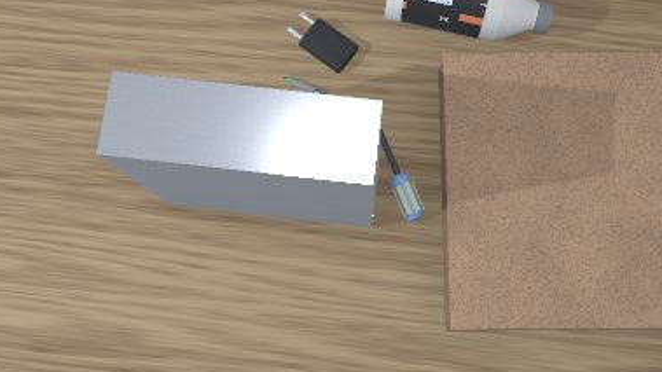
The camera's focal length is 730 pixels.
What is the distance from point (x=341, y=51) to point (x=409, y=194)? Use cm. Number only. 15.3
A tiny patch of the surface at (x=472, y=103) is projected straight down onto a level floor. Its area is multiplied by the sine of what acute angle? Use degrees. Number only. 90
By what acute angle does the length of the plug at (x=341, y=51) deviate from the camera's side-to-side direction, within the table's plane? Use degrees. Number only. 38
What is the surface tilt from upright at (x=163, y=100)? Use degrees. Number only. 90
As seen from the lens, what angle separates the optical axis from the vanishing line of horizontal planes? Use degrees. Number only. 77
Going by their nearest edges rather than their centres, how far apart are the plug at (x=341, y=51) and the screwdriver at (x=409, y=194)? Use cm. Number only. 6.3
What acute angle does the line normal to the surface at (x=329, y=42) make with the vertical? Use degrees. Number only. 1
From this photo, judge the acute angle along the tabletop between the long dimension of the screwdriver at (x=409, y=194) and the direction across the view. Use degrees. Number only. 68
